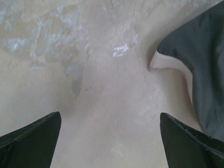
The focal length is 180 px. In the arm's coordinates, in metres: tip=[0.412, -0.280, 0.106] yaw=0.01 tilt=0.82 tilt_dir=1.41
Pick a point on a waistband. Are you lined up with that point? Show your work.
Waistband: pixel (171, 66)
Where the gripper would land if it went straight down: (100, 102)
Offset right in the image ≈ 0.096 m
Offset up in the image ≈ 0.050 m
Image right, in the arm's axes = (cos(yaw), sin(yaw)) = (cos(0.01), sin(0.01)) = (1.000, 0.010)
Image up, in the arm's axes = (-sin(yaw), cos(yaw)) = (-0.010, 1.000)
Move = offset right * image right + offset up * image up = 0.096 * (1.000, 0.010) + 0.050 * (-0.010, 1.000) = (0.096, 0.051) m
Goal = tip + move = (0.412, -0.280) + (0.096, 0.051) = (0.508, -0.229) m
Length of the move = sqrt(0.096^2 + 0.051^2) = 0.109 m
Lined up (within 0.02 m)? 0.109 >= 0.02, so no
